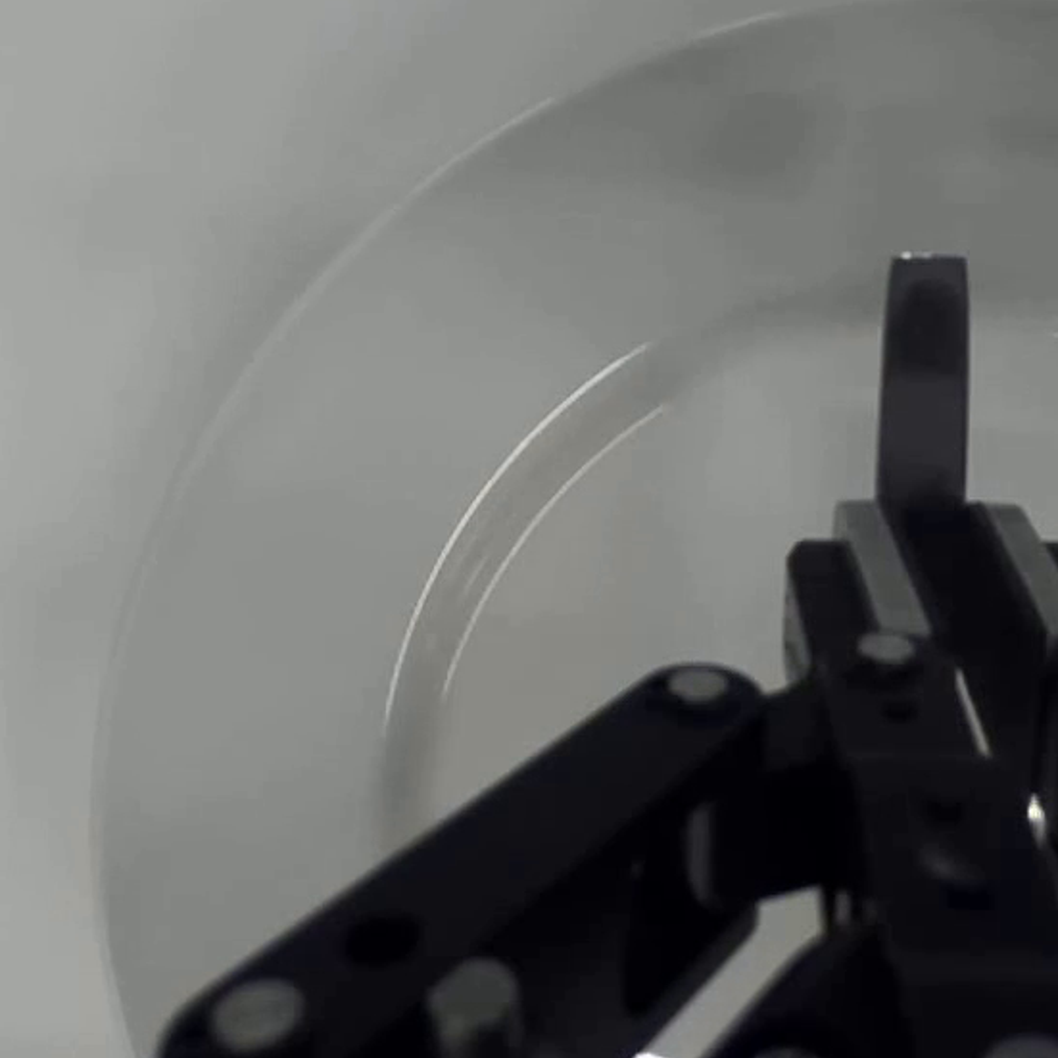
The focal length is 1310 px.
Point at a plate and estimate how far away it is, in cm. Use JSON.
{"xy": [271, 552], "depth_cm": 19.4}
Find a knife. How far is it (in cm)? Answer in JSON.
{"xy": [924, 386], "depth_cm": 17.2}
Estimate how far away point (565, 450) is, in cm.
20.4
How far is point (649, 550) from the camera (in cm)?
21.0
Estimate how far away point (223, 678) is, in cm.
19.7
